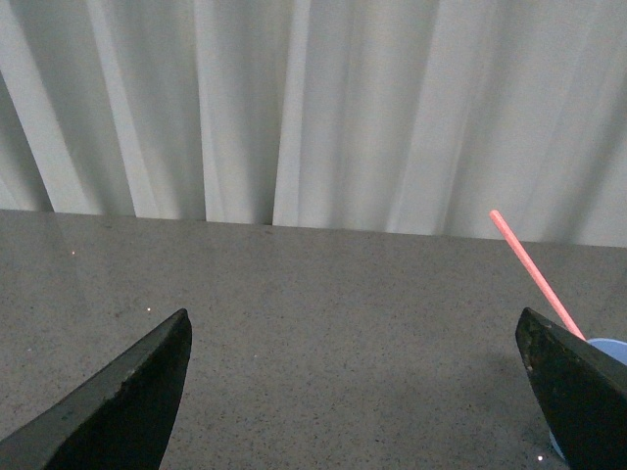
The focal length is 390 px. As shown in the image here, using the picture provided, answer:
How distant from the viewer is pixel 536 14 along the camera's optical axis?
19.87 inches

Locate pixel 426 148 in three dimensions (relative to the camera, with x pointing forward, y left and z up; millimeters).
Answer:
(621, -181, 147)

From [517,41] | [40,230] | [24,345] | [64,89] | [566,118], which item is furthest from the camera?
[40,230]

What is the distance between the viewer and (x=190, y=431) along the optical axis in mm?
368

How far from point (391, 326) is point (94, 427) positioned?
0.463 m

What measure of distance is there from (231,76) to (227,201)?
21.4 centimetres

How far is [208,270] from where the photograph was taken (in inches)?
23.44

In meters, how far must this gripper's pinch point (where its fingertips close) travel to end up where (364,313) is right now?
0.428

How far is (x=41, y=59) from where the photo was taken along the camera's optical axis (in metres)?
0.578

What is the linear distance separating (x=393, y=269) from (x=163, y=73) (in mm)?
471

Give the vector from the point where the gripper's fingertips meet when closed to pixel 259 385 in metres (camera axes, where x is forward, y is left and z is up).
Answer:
(0.313, 0.066, -0.132)

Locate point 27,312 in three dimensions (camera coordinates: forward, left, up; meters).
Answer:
(0.504, 0.372, -0.094)

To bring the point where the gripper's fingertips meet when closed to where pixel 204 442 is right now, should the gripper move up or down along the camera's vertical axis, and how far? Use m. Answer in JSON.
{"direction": "down", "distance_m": 0.165}

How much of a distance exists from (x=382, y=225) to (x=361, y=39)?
0.314 meters

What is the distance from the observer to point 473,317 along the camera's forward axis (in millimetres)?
515

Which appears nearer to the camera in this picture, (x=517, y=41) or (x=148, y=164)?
(x=517, y=41)

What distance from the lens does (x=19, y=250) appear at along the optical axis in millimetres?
635

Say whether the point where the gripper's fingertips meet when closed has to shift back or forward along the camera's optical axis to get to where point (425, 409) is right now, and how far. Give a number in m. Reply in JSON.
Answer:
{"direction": "forward", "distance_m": 0.291}

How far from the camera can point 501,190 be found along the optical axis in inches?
25.44

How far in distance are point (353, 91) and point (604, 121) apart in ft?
1.245

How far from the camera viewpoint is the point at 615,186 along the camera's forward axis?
61.8 centimetres

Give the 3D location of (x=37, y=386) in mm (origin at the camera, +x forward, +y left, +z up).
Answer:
(407, 290, -153)

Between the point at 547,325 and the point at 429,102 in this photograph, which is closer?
the point at 547,325

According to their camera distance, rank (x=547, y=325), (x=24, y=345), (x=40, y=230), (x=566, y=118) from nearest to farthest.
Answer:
(x=547, y=325) < (x=24, y=345) < (x=566, y=118) < (x=40, y=230)

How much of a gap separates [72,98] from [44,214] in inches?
9.99

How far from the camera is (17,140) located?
2.244 feet

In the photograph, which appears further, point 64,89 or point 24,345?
point 64,89
